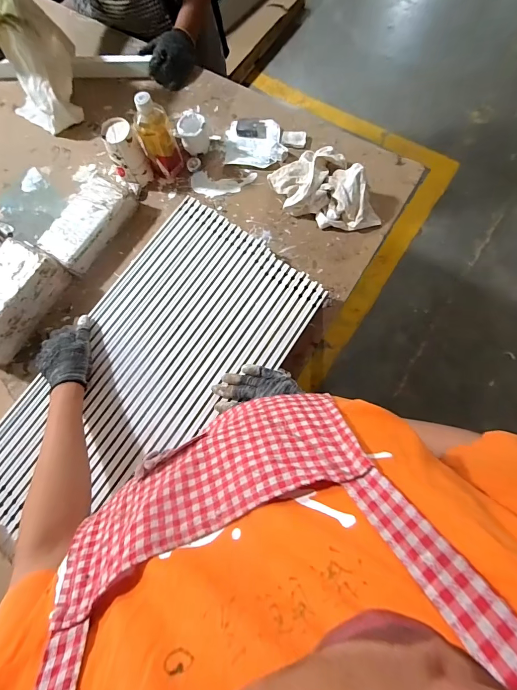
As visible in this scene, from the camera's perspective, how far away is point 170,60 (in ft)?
2.542

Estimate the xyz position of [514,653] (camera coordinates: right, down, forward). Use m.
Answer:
(0.097, 0.116, 0.147)

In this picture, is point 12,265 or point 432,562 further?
point 12,265

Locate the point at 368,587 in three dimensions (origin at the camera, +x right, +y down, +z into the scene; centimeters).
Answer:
(5.3, 11.7, 18.1)

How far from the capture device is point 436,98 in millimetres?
1974

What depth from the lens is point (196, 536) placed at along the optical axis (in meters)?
0.232

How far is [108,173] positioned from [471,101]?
7.085 ft

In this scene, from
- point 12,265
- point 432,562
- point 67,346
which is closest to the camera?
point 432,562

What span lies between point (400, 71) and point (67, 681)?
261.4 centimetres

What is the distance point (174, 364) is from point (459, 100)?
7.707 feet

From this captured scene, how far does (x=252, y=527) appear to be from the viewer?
0.741 feet

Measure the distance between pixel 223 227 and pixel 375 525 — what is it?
60.1 cm

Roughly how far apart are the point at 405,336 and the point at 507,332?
521 millimetres

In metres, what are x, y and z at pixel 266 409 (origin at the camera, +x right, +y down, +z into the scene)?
(0.005, 0.054, 0.301)

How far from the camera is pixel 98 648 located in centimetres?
19.9

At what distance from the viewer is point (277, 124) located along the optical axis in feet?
2.538

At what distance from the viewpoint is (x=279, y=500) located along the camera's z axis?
0.230 m

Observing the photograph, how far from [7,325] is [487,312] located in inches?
77.12

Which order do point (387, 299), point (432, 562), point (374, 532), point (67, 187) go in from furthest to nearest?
point (387, 299)
point (67, 187)
point (374, 532)
point (432, 562)

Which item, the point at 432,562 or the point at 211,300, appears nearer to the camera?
the point at 432,562

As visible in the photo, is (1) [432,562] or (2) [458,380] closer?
(1) [432,562]

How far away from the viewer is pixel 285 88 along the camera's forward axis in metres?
1.941

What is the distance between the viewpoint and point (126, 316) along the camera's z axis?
644mm
